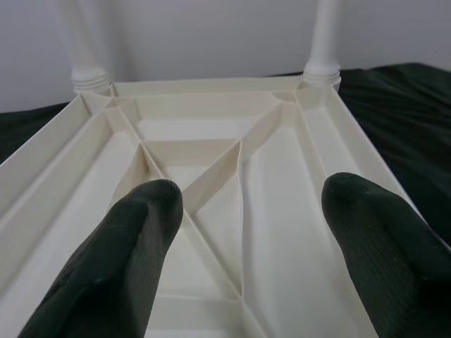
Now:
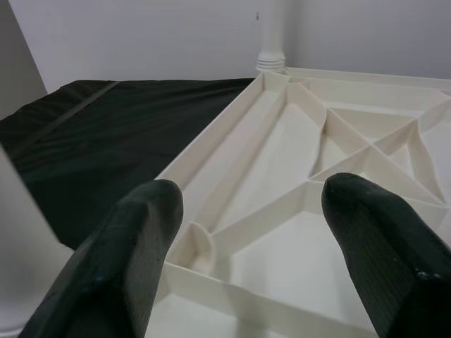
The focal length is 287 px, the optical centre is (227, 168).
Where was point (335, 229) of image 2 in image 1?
on the gripper
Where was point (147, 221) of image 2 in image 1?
on the gripper
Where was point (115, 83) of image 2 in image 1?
out of view
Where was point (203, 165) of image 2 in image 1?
out of view
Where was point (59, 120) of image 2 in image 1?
out of view
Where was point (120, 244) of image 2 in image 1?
on the gripper
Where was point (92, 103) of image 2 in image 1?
out of view
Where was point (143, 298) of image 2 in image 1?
on the gripper
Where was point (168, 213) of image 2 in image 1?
on the gripper
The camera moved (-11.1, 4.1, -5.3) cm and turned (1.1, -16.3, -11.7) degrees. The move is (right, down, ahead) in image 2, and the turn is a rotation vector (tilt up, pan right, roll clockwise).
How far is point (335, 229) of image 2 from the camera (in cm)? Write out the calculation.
Match in image 1: it moves with the camera, so can't triangulate
Depth by eye ≈ 9.3 cm
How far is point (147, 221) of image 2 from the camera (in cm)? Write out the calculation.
Match in image 1: it moves with the camera, so can't triangulate
Depth by eye ≈ 6.9 cm
